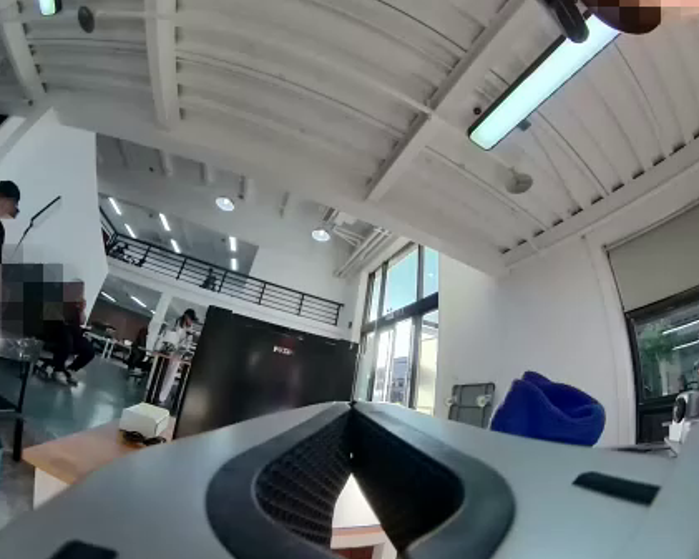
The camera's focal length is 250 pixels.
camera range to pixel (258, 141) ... 196.5 centimetres
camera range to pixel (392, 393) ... 486.3 centimetres
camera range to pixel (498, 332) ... 275.4 centimetres
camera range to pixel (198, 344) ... 54.0 centimetres
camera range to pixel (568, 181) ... 179.2 centimetres
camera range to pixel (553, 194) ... 197.0 centimetres
